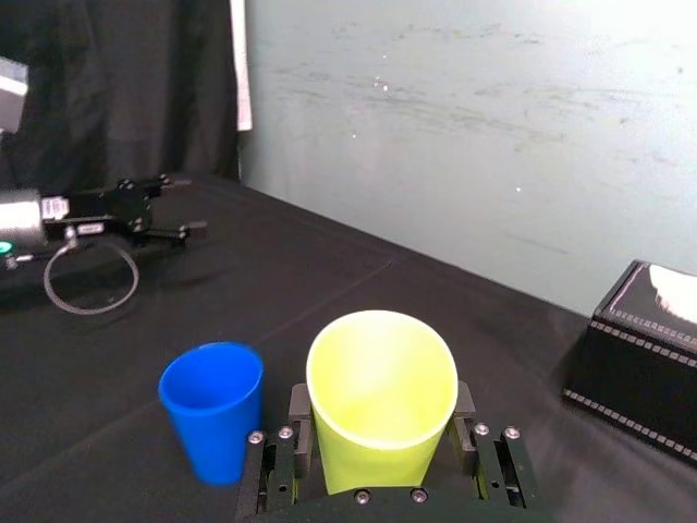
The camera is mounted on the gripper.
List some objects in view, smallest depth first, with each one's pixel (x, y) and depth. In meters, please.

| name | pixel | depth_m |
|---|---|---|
| blue cup | [211, 394] | 0.314 |
| black box | [634, 367] | 0.321 |

